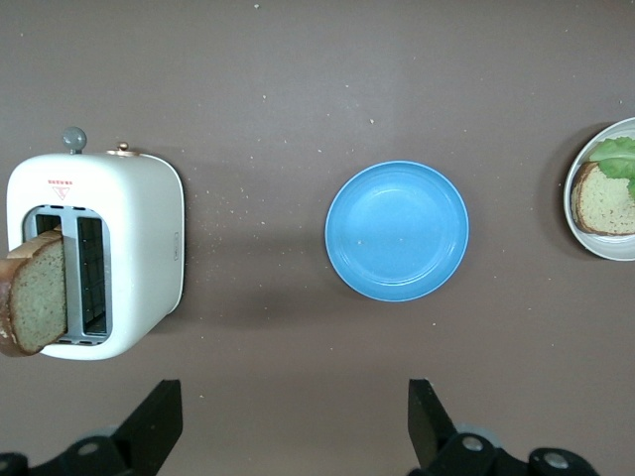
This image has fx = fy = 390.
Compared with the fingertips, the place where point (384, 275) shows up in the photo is higher.
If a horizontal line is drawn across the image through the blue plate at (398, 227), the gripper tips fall below it.
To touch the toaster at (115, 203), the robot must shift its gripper 196 mm to the left, 81 mm up and 227 mm forward.
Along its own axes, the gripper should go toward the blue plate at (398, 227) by 120 mm to the right and 49 mm up.
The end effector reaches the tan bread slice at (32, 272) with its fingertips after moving 256 mm to the left, 18 mm up and 189 mm forward.
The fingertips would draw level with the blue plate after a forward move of 388 mm.
